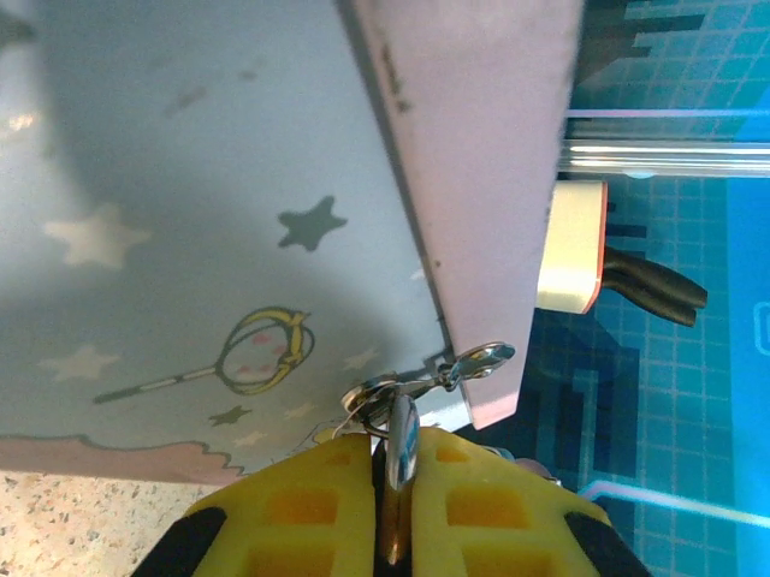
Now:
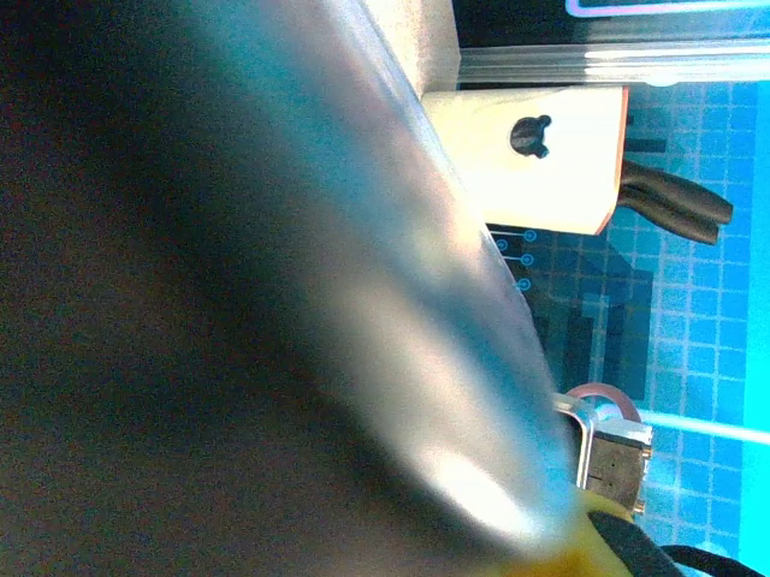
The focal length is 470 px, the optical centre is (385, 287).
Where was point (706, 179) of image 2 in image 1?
[684, 263]
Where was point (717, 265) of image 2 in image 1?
[699, 344]
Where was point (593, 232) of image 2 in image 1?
[580, 312]
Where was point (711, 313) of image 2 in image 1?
[696, 391]
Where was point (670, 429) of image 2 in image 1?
[662, 508]
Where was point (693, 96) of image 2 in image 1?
[668, 188]
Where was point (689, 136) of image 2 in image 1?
[667, 224]
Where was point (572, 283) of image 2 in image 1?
[561, 358]
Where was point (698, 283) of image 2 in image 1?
[682, 361]
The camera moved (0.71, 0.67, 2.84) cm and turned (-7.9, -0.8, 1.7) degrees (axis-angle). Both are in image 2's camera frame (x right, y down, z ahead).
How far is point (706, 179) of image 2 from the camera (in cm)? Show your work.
In image 1: (684, 263)
Lens distortion: small
With the camera's turn undone = (684, 263) rotated by (7.9, 0.8, -1.7) degrees = (697, 187)
Parallax in x = 697 − 706 = -9 px, too small to triangulate
Depth ≈ 64.0 cm
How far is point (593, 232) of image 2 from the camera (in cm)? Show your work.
In image 1: (580, 312)
Lens distortion: small
With the camera's turn undone = (580, 312) rotated by (7.9, 0.8, -1.7) degrees = (588, 241)
Parallax in y = 241 − 232 = 9 px, too small to triangulate
Depth ≈ 51.2 cm
